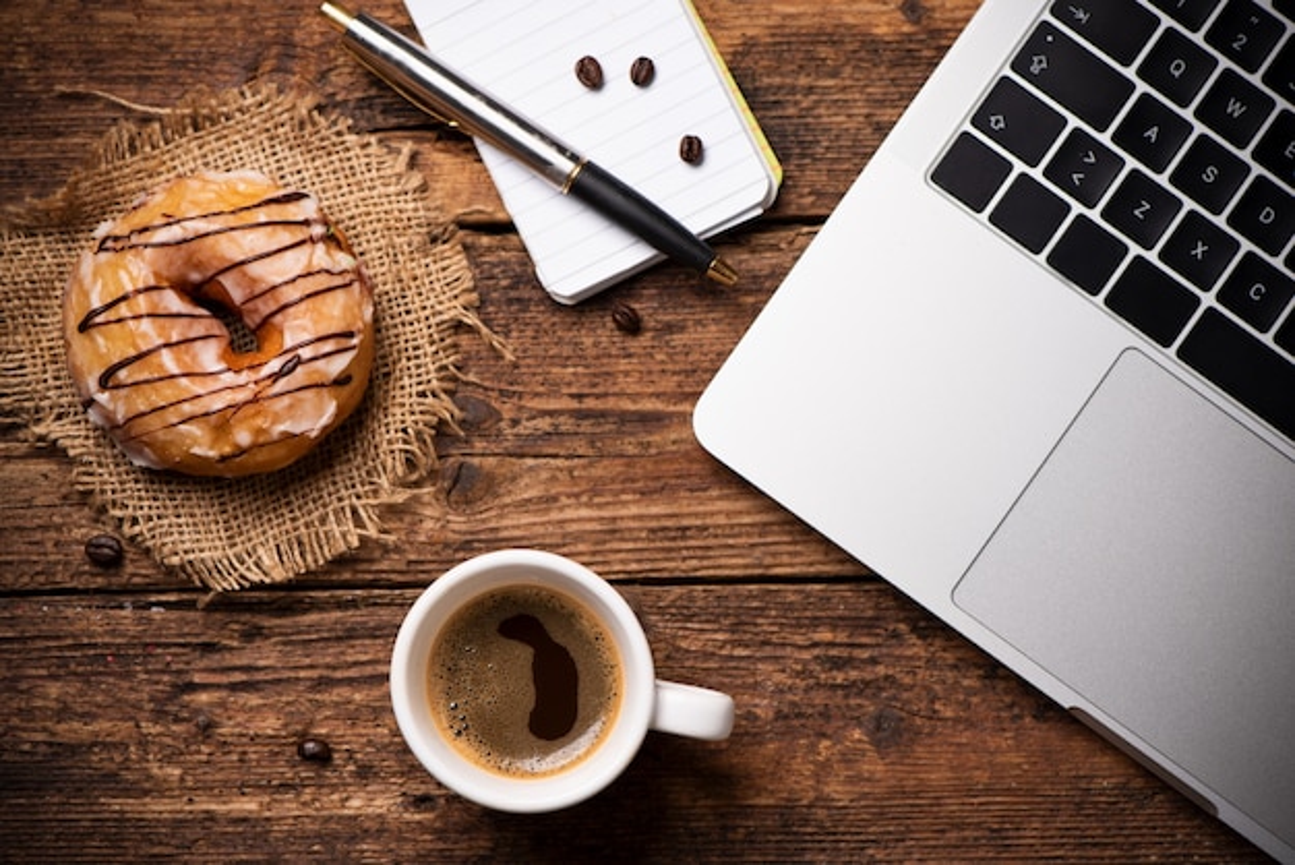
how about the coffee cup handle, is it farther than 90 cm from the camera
no
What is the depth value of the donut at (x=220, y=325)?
50.7 cm
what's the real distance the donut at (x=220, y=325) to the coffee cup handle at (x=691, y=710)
17.1 cm
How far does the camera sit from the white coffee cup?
49.0 cm
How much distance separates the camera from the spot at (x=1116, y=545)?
49.4 cm
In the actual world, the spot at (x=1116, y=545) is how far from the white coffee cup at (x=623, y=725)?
14.4 cm
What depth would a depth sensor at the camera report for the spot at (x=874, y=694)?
53.0 cm
